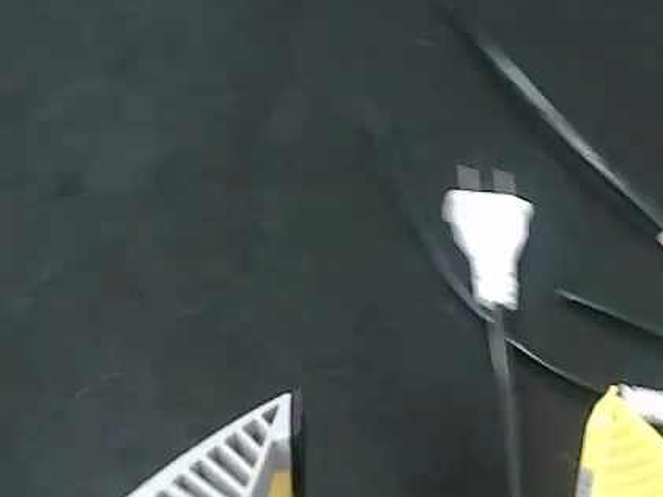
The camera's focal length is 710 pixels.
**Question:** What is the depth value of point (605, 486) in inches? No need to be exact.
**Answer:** 4 inches.

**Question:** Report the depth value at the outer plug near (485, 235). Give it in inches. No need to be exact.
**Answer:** 9 inches.

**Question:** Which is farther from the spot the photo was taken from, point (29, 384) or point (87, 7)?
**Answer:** Point (87, 7).

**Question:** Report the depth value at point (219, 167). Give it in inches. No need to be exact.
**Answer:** 10 inches.

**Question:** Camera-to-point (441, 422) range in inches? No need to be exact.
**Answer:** 8 inches.

